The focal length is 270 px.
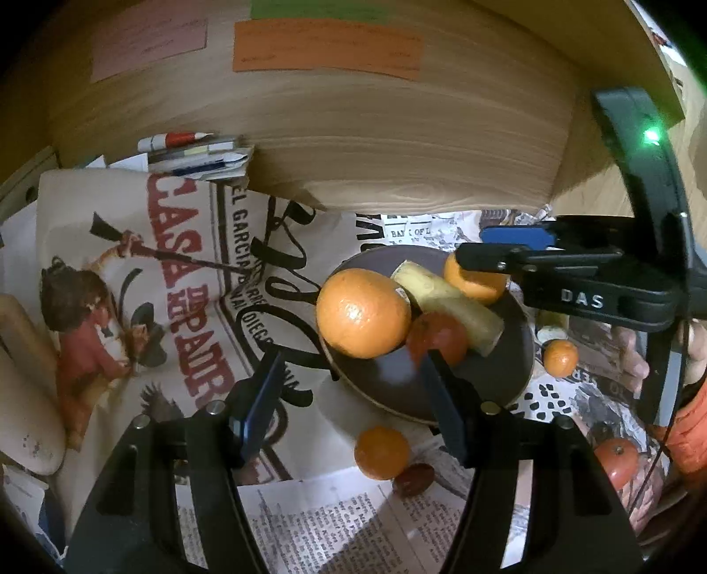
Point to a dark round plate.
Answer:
(507,379)

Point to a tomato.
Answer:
[616,459]

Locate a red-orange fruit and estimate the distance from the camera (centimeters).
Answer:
(437,337), 17.2 centimeters

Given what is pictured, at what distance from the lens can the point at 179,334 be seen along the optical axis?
196 millimetres

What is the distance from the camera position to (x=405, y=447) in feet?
0.43

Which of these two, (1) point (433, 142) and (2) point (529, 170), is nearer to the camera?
(1) point (433, 142)

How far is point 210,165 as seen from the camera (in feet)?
0.56

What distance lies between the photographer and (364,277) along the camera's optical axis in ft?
0.58

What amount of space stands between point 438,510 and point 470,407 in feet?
0.35

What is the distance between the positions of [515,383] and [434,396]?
12.7 cm

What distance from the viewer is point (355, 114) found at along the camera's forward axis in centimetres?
25.8

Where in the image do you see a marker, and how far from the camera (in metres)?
(199, 157), 0.173 metres

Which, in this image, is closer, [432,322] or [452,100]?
[432,322]

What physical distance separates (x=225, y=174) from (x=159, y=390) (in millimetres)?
169

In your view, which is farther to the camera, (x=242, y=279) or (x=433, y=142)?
(x=433, y=142)

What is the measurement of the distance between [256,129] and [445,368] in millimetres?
281

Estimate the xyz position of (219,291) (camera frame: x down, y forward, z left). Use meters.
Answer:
(0.006, 0.209, 0.113)

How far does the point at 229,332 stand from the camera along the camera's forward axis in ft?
0.67

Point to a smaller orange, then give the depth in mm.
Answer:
(475, 282), 219 mm

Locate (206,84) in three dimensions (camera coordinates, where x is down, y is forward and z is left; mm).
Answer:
(-203, 188, 150)

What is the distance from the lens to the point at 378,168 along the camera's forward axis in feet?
1.02

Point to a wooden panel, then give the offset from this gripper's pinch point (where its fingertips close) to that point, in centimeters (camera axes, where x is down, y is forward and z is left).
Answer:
(397,146), offset (-20.2, 16.5, -5.4)

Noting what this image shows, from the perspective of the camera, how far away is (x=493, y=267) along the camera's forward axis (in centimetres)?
14.7
